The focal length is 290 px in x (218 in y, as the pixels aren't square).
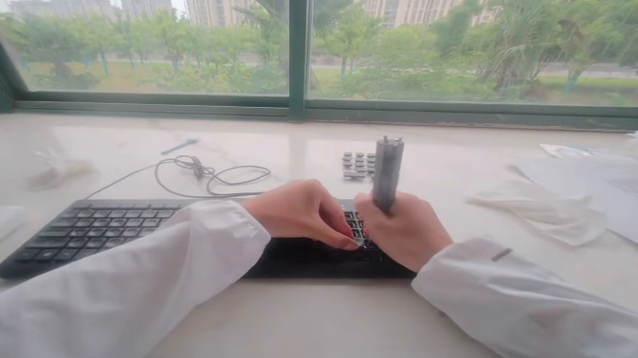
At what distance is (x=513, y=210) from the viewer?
400mm

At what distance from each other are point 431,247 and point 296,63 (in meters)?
0.65

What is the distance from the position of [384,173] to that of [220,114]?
0.70 metres

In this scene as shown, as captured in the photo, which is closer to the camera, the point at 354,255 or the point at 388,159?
the point at 388,159

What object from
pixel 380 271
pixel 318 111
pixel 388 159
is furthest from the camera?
pixel 318 111

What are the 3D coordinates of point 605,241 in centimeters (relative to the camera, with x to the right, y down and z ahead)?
(32.4, 9.5, 36.2)

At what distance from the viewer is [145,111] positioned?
0.86 meters

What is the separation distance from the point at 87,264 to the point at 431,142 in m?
0.69

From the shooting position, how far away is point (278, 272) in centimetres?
28.7

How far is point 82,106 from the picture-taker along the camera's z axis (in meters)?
0.86

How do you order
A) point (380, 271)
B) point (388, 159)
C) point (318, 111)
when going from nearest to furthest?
point (388, 159), point (380, 271), point (318, 111)

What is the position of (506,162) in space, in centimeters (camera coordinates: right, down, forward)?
(34.4, -3.8, 57.4)

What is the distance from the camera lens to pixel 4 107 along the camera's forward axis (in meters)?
0.89

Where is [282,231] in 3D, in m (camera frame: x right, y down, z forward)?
(-0.035, 0.065, 0.274)

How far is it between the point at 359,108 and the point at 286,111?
19.6 cm

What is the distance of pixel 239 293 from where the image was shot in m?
0.26

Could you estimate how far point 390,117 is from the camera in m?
0.83

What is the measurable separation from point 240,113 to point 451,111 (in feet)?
1.88

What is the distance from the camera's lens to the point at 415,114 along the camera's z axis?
83.1 cm

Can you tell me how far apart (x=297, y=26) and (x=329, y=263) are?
0.68 m

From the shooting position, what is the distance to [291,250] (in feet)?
0.96

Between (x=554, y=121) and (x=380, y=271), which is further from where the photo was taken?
(x=554, y=121)
